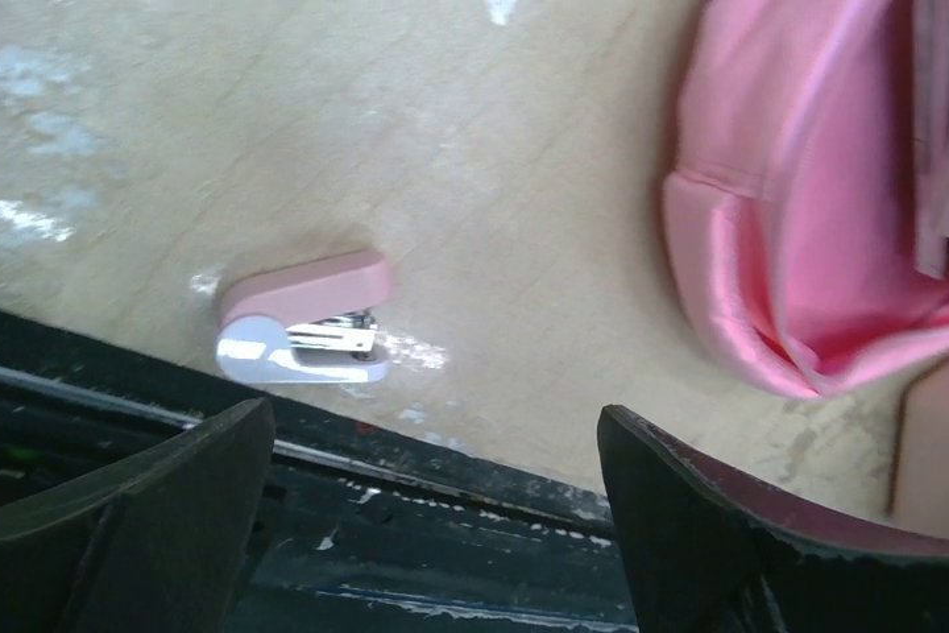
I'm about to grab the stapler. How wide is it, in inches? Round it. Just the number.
2
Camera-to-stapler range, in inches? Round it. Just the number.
8
